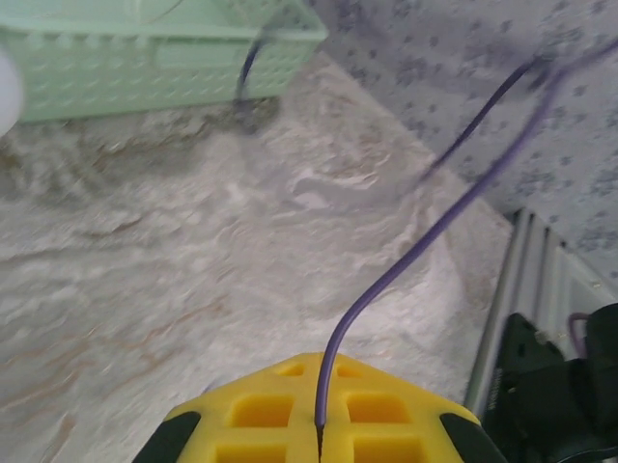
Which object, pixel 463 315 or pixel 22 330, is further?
pixel 463 315

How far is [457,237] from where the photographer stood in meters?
0.416

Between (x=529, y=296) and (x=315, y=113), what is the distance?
1.035 feet

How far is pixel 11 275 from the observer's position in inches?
7.90

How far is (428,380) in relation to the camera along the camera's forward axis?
0.295 metres

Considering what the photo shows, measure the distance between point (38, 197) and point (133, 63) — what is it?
10.6 centimetres

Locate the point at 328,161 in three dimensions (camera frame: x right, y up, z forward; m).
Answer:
(0.015, 0.071, 0.382)

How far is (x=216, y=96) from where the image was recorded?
1.109 feet

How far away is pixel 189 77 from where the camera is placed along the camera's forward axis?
29.4cm

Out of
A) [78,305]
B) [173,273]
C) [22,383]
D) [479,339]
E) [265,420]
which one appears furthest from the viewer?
[479,339]

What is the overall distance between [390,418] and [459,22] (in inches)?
20.56

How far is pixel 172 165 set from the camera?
11.36 inches

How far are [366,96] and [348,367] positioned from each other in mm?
459

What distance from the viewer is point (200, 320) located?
0.774 feet

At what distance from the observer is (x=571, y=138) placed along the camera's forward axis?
0.471 meters

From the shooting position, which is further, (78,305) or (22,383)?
(78,305)

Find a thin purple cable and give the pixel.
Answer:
(428, 237)

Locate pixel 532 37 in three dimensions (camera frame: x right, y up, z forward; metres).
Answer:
(0.256, 0.228, 0.438)
